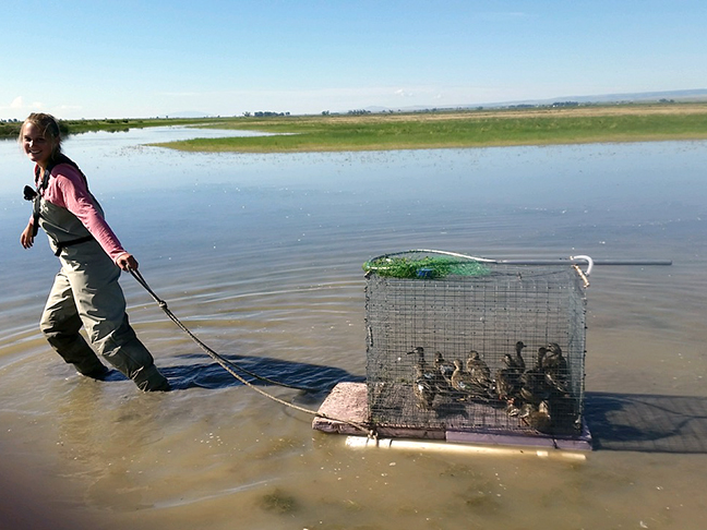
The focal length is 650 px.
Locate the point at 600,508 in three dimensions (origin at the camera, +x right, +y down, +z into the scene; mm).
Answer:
(1726, 1704, 4580)

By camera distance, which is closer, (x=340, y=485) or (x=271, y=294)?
(x=340, y=485)

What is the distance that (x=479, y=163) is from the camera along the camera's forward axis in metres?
27.6

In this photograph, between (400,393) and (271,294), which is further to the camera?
(271,294)

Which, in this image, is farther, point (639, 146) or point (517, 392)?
point (639, 146)

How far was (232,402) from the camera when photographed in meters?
6.52

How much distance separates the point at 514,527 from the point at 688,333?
4.54 m

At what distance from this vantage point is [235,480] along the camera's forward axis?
201 inches

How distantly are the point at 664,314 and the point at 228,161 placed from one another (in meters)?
27.9

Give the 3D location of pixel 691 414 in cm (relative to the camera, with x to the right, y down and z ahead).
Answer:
(302, 134, 586)

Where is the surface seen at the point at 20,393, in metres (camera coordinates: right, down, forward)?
(-3.55, 1.37, 6.93)

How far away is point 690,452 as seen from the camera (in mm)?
5254

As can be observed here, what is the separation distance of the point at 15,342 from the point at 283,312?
11.4 ft

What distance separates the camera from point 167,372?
7366 millimetres

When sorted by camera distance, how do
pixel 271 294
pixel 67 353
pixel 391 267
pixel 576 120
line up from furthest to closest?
pixel 576 120
pixel 271 294
pixel 67 353
pixel 391 267

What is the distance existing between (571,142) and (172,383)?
3321cm

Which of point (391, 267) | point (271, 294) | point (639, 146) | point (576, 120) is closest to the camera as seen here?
point (391, 267)

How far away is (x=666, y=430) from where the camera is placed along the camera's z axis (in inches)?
221

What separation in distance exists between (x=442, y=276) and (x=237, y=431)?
235 centimetres

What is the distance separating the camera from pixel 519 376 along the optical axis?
564 centimetres

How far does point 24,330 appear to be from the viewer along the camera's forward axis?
8.74 m

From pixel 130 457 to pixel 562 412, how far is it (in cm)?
367

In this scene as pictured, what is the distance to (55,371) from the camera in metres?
7.48
